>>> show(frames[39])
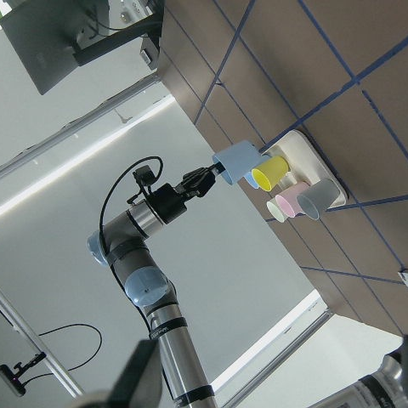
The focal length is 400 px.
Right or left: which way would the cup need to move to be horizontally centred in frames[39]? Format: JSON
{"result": "left"}
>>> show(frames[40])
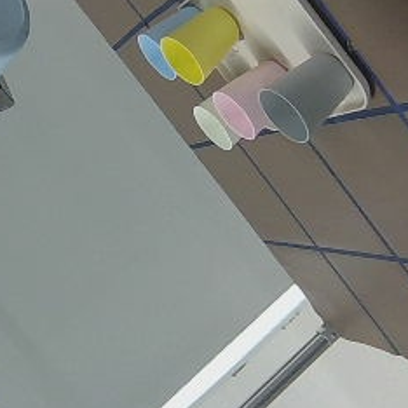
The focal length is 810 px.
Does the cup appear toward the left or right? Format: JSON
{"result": "right"}
